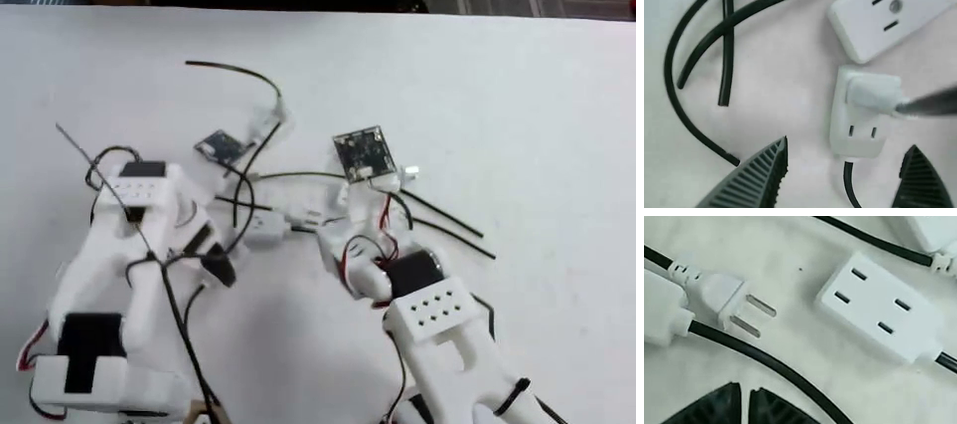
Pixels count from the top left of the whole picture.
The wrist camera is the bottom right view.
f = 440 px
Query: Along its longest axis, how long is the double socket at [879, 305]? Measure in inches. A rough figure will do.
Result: 2
